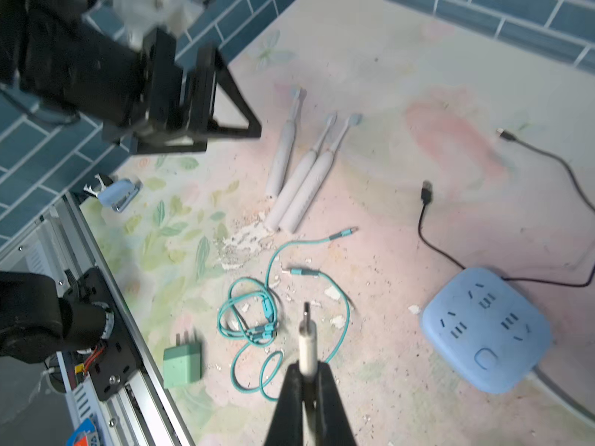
Measure how far the spot at pixel (331, 296) and the spot at pixel (501, 56) are from each other. Use centimetres. Round it.

Roughly 44cm

please estimate depth for the spot at pixel (537, 342)
Use centimetres. Round it.

Roughly 23cm

What's the spatial distance between the spot at pixel (339, 217) and the spot at pixel (478, 132) (centimetres)? Round it.

Roughly 23cm

What's the spatial distance between the spot at pixel (537, 342) and the spot at pixel (550, 216) (centimetres)? Round it.

Roughly 15cm

Guess how far the spot at pixel (331, 296) is from the lens. Use centimetres. Round it.

Roughly 33cm

